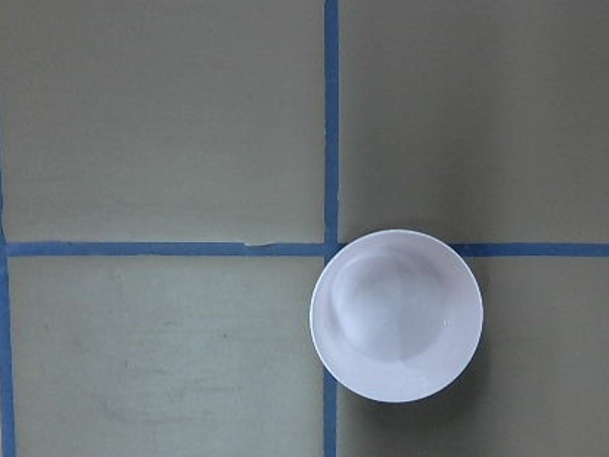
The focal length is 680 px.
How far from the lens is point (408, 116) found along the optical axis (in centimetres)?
49.3

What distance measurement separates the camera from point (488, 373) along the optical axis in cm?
50.1

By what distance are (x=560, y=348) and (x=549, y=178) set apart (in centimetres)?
12.9

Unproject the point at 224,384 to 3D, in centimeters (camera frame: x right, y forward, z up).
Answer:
(-6.0, 50.9, -11.7)

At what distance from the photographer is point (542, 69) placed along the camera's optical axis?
1.598 feet

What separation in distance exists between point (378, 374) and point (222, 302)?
0.415 ft

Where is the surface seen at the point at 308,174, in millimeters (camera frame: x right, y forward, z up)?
(3, 498, 39)

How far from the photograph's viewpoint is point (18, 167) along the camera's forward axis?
0.506m

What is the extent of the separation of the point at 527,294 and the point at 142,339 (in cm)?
29.0

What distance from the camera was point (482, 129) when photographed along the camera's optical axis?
0.491m

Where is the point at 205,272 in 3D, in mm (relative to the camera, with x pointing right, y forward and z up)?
(-73, 505, -32)

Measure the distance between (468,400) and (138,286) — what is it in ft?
0.857

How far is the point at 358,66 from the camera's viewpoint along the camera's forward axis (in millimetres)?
492

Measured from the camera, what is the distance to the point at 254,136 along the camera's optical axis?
0.498 m

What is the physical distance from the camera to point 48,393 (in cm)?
51.5

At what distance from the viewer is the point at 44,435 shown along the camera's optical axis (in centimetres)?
51.6

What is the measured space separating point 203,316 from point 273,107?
0.529ft

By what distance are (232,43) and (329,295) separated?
0.193 m
